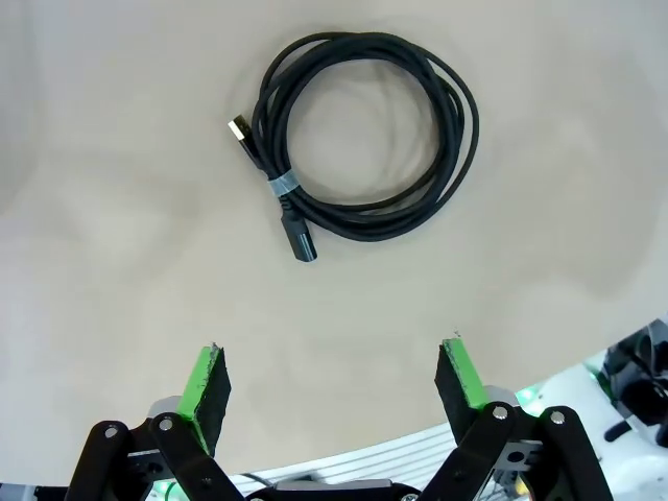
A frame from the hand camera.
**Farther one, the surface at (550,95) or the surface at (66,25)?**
surface at (550,95)

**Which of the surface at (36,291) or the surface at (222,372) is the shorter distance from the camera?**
surface at (222,372)

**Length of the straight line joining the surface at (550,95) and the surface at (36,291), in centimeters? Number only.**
42.4

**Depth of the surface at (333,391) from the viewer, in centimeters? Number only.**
30.7

